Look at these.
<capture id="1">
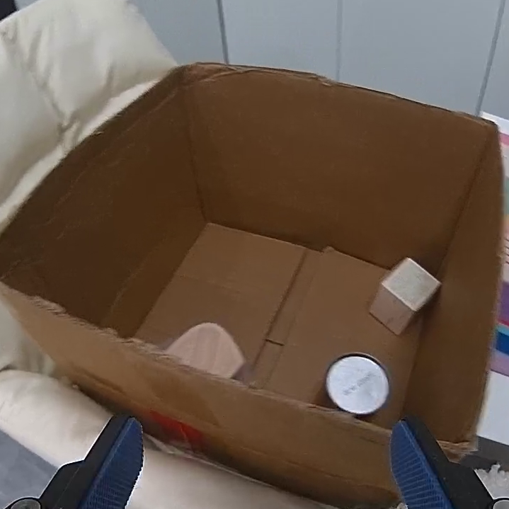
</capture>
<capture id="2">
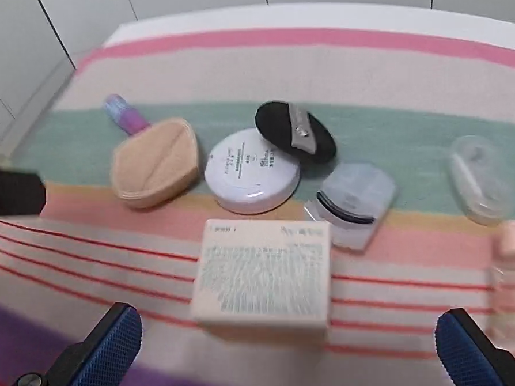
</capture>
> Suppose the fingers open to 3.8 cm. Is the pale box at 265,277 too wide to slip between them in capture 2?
Yes.
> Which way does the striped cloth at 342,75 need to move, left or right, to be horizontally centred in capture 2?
Left.
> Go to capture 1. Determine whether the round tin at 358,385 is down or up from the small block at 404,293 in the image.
Down.
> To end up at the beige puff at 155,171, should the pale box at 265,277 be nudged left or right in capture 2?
Left.
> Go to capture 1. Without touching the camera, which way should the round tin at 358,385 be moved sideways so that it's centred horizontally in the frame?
Left.
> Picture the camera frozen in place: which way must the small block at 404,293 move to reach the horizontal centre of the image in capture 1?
Left.
